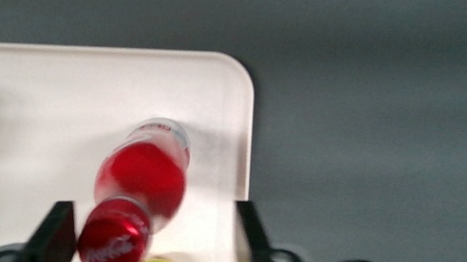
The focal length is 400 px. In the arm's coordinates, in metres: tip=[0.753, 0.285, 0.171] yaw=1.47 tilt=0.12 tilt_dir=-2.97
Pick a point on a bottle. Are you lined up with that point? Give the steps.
Bottle: pixel (141, 179)
Going straight down, the gripper lands at: (150, 213)
Error right in the picture ≈ -0.008 m
Error up in the picture ≈ 0.005 m
Picture right, in the arm's axes = (cos(yaw), sin(yaw)) = (cos(1.47), sin(1.47)) = (0.101, 0.995)
Picture up, in the arm's axes = (-sin(yaw), cos(yaw)) = (-0.995, 0.101)
Move = error right · picture right + error up · picture up = -0.008 · (0.101, 0.995) + 0.005 · (-0.995, 0.101) = (-0.006, -0.007) m
Goal = tip + move = (0.753, 0.285) + (-0.006, -0.007) = (0.747, 0.278) m
Length of the move = √((-0.006)² + (-0.007)²) = 0.009 m
Lined up (within 0.02 m)? 0.009 < 0.02, so yes
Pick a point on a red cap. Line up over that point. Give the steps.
Red cap: pixel (113, 241)
Going straight down, the gripper lands at: (150, 213)
Error right in the picture ≈ -0.013 m
Error up in the picture ≈ -0.006 m
Picture right, in the arm's axes = (cos(yaw), sin(yaw)) = (cos(1.47), sin(1.47)) = (0.101, 0.995)
Picture up, in the arm's axes = (-sin(yaw), cos(yaw)) = (-0.995, 0.101)
Move = error right · picture right + error up · picture up = -0.013 · (0.101, 0.995) + (-0.006) · (-0.995, 0.101) = (0.005, -0.014) m
Goal = tip + move = (0.753, 0.285) + (0.005, -0.014) = (0.758, 0.271) m
Length of the move = √(0.005² + (-0.014)²) = 0.015 m
Lined up already (within 0.02 m)? 0.015 < 0.02, so yes
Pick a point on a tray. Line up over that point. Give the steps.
Tray: pixel (34, 115)
Going straight down, the gripper lands at: (150, 213)
Error right in the picture ≈ -0.116 m
Error up in the picture ≈ 0.022 m
Picture right, in the arm's axes = (cos(yaw), sin(yaw)) = (cos(1.47), sin(1.47)) = (0.101, 0.995)
Picture up, in the arm's axes = (-sin(yaw), cos(yaw)) = (-0.995, 0.101)
Move = error right · picture right + error up · picture up = -0.116 · (0.101, 0.995) + 0.022 · (-0.995, 0.101) = (-0.034, -0.113) m
Goal = tip + move = (0.753, 0.285) + (-0.034, -0.113) = (0.719, 0.172) m
Length of the move = √((-0.034)² + (-0.113)²) = 0.118 m
Lined up already (within 0.02 m)? 0.118 ≥ 0.02, so no
